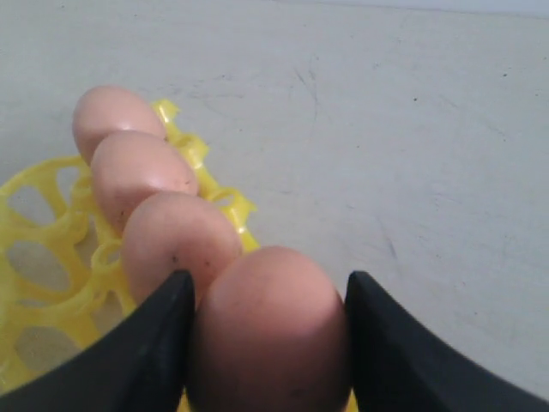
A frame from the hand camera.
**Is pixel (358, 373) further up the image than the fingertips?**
no

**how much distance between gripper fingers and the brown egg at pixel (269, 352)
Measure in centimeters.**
about 3.2 centimeters

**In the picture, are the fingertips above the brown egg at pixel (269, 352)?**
yes

